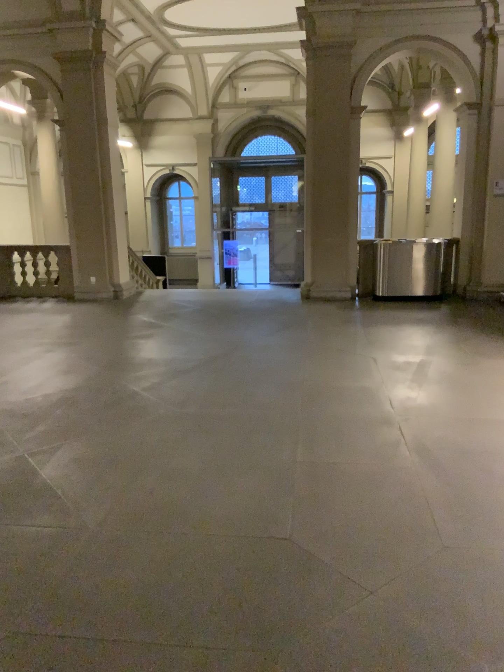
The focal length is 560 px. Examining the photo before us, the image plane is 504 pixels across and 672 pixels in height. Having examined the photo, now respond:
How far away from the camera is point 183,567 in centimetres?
251

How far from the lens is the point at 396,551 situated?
2.59 meters

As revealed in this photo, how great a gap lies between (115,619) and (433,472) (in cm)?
200

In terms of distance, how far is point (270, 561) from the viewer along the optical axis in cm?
254

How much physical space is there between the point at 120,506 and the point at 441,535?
1.65 meters

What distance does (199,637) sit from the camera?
6.91ft

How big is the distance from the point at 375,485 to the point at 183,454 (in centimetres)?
125

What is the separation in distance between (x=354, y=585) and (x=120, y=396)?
2.95m

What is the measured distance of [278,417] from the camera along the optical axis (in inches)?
170

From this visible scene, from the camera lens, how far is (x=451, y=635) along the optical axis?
2.09 m

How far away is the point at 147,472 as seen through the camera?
3426 millimetres

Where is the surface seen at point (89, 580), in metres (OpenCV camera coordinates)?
(-0.70, 1.09, 2.43)

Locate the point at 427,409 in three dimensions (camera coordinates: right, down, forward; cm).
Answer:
(139, 63, 440)

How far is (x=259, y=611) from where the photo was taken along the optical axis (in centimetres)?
223

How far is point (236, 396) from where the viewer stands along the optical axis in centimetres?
480

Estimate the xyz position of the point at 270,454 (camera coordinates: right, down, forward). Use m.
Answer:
(0.13, 0.82, 3.67)

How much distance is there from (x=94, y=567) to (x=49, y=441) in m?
1.59
